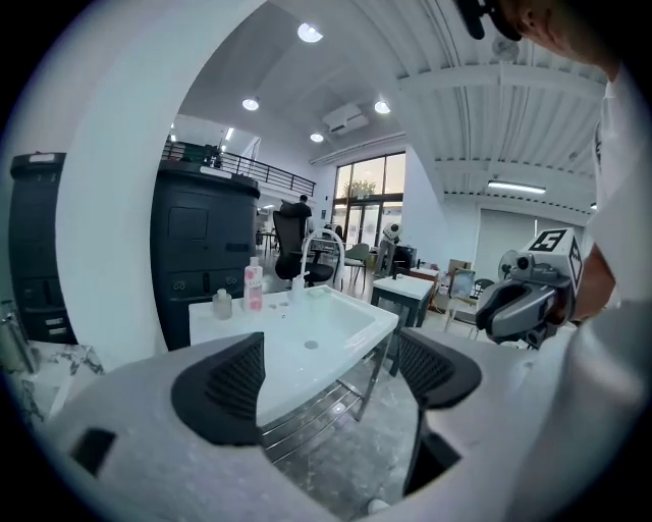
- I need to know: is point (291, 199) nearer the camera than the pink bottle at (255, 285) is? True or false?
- False
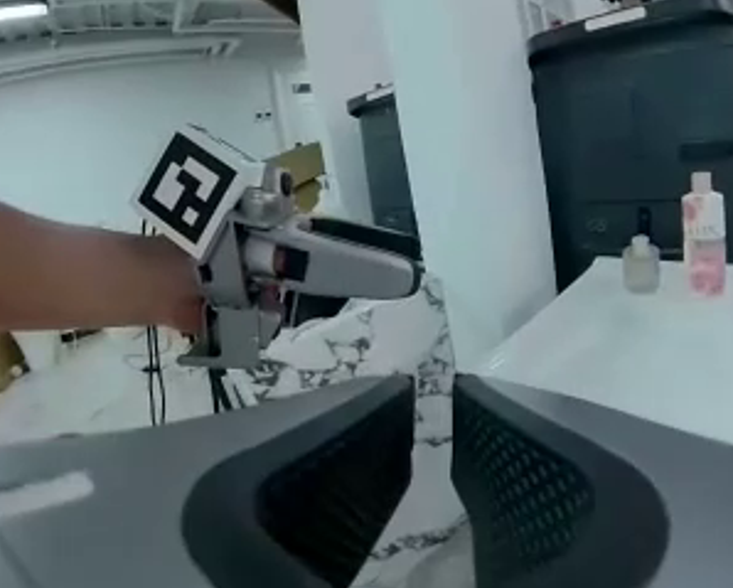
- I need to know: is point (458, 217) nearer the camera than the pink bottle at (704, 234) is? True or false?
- False
